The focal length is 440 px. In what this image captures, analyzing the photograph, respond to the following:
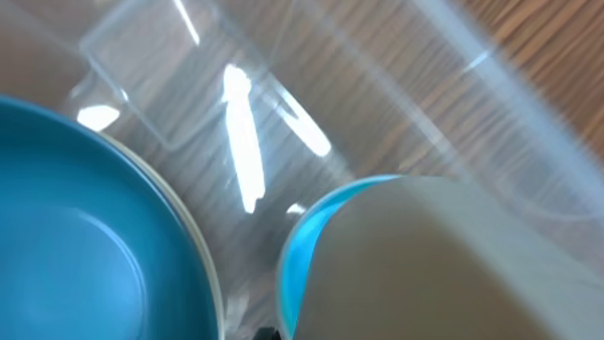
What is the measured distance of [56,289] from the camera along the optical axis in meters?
0.194

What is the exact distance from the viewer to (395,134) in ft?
0.808

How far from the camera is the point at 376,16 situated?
0.823 ft

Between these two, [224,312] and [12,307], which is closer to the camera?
[12,307]

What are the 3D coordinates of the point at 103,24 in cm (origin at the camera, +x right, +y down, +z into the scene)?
(-10.8, -7.9, 23.7)

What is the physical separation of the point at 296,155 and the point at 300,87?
0.038 meters

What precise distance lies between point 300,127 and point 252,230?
62 mm

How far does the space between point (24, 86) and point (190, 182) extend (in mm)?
103

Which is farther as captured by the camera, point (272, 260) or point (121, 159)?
point (272, 260)

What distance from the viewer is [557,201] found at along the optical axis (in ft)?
0.823

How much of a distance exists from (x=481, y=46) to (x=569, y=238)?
12.2cm

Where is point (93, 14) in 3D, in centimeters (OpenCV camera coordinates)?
(-11.4, -8.5, 23.8)

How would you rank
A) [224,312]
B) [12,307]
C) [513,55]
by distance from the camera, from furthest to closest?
[513,55], [224,312], [12,307]

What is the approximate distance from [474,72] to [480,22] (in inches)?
1.18

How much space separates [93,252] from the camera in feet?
0.643

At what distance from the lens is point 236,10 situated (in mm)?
245

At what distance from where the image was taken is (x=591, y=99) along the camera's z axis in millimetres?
257

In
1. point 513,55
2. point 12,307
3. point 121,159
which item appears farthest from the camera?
point 513,55

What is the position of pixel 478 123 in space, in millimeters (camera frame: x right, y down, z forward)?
(100, -26, 251)

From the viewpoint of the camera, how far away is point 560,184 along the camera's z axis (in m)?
0.252

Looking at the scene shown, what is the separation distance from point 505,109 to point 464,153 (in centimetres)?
3.6

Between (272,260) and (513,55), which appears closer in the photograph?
(272,260)

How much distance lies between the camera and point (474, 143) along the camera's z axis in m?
0.250
